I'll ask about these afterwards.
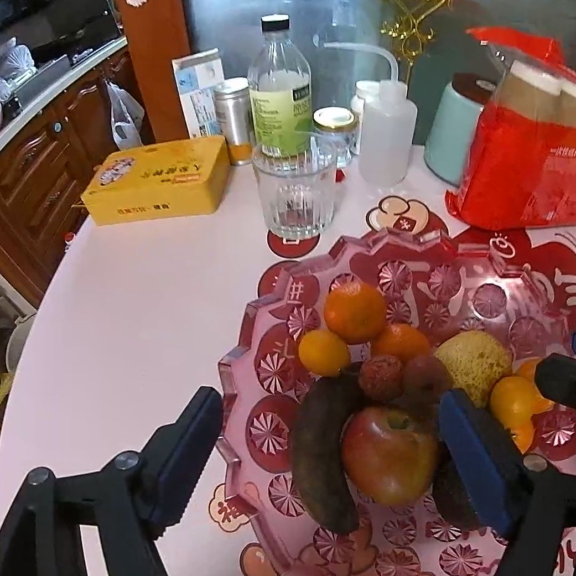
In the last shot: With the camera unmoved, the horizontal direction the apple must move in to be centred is left.
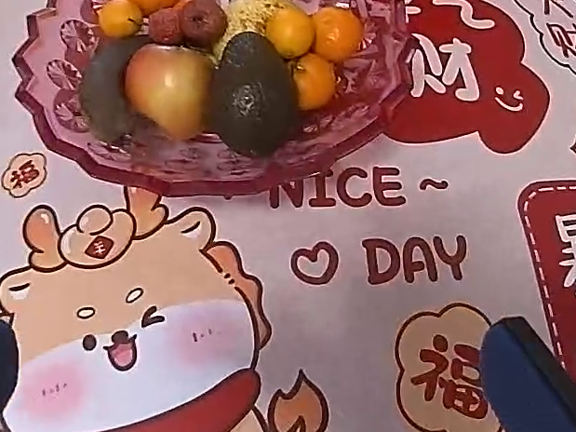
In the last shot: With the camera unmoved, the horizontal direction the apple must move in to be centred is right.
